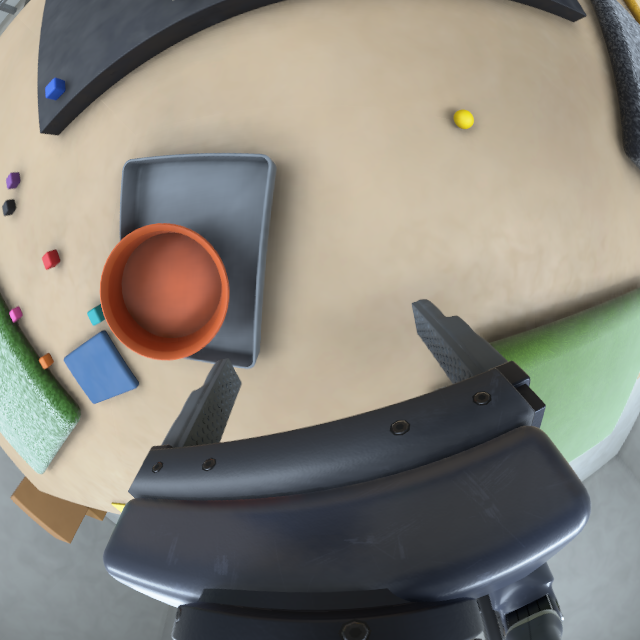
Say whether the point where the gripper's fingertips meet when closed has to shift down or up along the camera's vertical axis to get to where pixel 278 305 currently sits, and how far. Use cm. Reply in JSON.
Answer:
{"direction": "up", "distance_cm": 3.0}

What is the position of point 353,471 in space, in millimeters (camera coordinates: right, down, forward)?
(7, 31, 50)

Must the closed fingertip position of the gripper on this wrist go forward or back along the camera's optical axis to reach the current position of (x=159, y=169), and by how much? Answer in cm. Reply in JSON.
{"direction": "forward", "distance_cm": 5.4}

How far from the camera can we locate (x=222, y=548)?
0.04 m

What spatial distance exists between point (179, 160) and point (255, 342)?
0.19 metres

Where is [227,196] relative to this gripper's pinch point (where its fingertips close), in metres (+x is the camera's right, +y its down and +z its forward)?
(-0.086, -0.129, 0.070)

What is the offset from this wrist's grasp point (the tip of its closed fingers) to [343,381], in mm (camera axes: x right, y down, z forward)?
(26, 55, 152)

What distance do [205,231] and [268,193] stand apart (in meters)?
0.08

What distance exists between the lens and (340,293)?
0.874 feet

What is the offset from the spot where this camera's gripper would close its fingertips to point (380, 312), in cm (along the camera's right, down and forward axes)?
(6.1, -2.3, 11.9)

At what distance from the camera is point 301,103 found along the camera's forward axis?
19.4 centimetres

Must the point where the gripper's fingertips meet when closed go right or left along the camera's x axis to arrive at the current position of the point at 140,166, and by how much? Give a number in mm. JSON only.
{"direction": "left", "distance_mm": 181}

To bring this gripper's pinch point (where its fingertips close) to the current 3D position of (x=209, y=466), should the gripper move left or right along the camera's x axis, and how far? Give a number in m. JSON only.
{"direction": "left", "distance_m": 0.030}

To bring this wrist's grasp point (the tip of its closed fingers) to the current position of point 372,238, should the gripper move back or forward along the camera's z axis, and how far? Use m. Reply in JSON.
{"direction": "forward", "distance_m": 0.090}

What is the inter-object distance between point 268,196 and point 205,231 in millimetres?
77

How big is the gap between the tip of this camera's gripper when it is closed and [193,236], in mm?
136

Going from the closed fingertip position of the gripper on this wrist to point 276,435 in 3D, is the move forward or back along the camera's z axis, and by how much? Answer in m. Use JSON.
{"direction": "back", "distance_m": 0.088}

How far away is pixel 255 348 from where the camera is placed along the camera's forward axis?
0.840ft

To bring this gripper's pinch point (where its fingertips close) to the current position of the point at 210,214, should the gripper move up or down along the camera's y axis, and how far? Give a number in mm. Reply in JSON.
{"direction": "up", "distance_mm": 114}

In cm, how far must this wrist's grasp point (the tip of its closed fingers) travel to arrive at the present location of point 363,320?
13.1
